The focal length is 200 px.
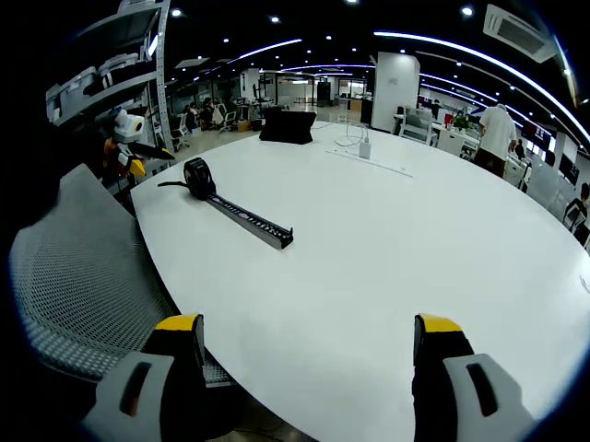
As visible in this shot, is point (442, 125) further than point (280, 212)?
Yes

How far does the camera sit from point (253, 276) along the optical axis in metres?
0.24

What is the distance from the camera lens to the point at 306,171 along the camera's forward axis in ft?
1.61

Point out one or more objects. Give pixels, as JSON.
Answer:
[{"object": "grey mesh chair", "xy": [75, 277]}]

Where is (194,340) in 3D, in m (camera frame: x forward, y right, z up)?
(0.078, -0.056, -0.059)

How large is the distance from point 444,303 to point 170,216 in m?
0.51

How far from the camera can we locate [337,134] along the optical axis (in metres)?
0.85

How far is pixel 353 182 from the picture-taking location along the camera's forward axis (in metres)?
0.44

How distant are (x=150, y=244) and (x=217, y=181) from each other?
241 mm

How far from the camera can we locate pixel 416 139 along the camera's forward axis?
2.42 meters

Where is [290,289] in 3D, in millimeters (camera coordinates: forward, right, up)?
(225, -15, -75)

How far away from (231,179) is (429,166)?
65.9 centimetres

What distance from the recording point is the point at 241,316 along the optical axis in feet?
0.64

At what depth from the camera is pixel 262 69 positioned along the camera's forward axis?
4659 millimetres

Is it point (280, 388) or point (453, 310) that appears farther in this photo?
point (453, 310)

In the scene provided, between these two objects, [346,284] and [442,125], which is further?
[442,125]

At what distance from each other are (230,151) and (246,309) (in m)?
0.64

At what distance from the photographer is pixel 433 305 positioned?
0.634ft
